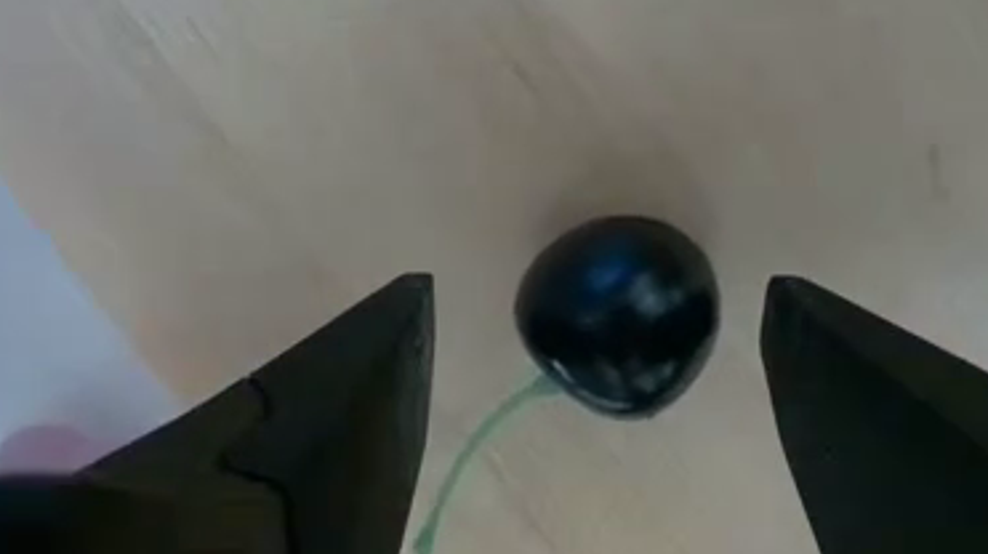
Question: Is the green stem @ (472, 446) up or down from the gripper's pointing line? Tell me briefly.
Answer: The gripper should go down.

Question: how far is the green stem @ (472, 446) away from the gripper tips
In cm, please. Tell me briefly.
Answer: 4 centimetres.

